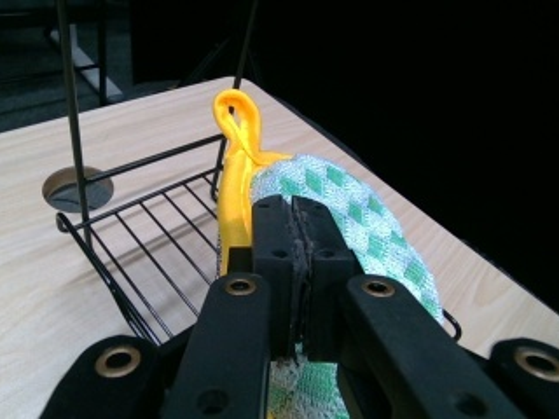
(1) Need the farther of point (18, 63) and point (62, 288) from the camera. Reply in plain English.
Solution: Looking at point (18, 63) and point (62, 288), the one further back is point (18, 63).
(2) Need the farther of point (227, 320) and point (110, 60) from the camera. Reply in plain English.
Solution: Looking at point (227, 320) and point (110, 60), the one further back is point (110, 60).
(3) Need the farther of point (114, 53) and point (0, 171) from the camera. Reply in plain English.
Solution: Looking at point (114, 53) and point (0, 171), the one further back is point (114, 53).
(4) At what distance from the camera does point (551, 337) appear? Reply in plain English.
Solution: From the look of it, point (551, 337) is 31.8 cm from the camera.
